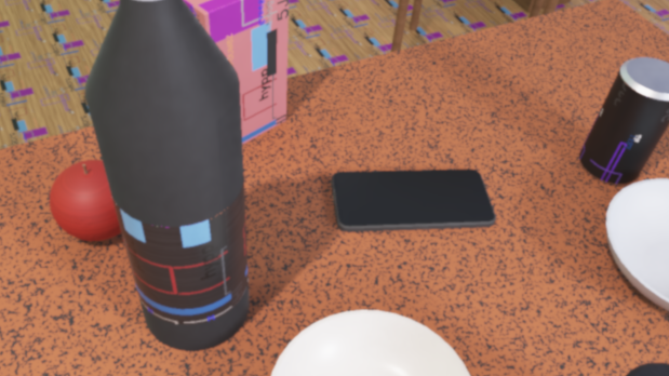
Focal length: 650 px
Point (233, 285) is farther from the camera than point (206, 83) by 13 centimetres.
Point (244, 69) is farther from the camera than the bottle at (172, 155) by 26 centimetres.
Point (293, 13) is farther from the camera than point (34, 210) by 169 centimetres.
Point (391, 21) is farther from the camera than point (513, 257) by 170 centimetres.
